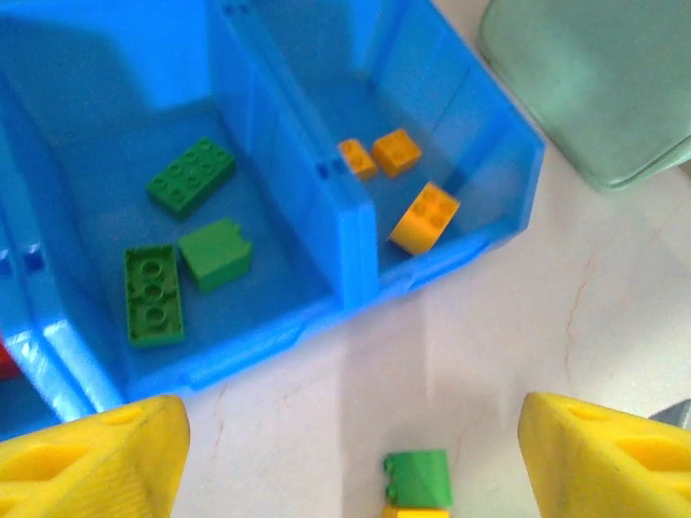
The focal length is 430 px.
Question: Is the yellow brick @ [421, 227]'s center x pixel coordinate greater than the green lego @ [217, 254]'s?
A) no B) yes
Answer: B

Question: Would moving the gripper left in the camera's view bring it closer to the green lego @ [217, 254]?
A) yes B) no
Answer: A

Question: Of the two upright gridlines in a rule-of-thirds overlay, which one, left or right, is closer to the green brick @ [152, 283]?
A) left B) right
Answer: A

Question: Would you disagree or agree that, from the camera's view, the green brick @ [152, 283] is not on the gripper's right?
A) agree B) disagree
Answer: A

